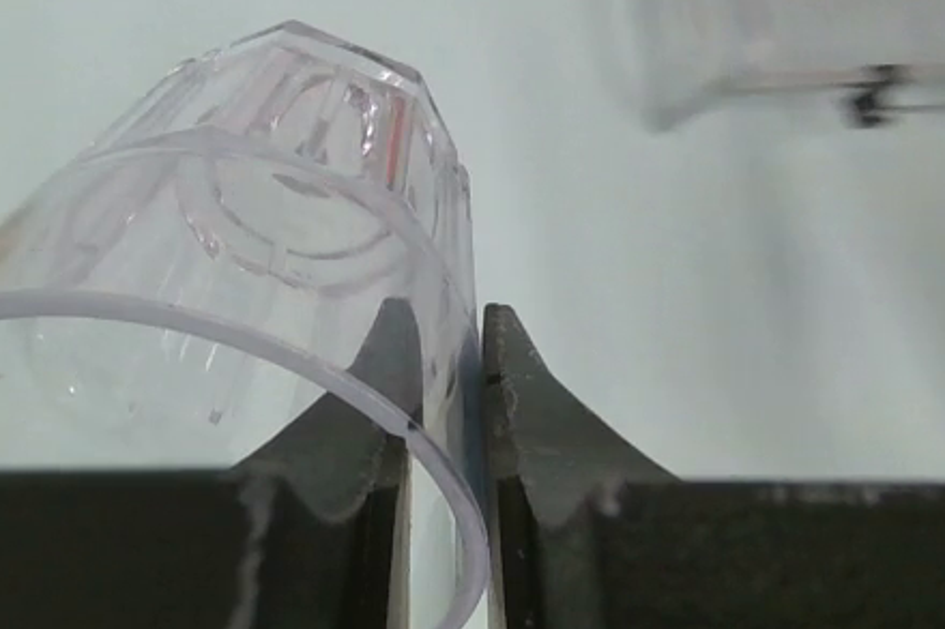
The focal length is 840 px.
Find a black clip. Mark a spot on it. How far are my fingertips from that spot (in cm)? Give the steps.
Where the fingertips would meet: at (452, 323), depth ≈ 14.9 cm
Black clip: at (868, 108), depth ≈ 47.4 cm
Ahead = object depth - fingertip depth = 47.4 - 14.9 = 32.5 cm
Right of the fingertips ≈ 23.2 cm
Down from the fingertips ≈ -8.3 cm
Distance = sqrt(ahead^2 + right^2 + down^2) = sqrt(32.5^2 + 23.2^2 + (-8.3)^2) = 40.8 cm
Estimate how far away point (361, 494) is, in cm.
6.9
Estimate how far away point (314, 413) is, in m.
0.096
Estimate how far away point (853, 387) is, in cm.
49.5
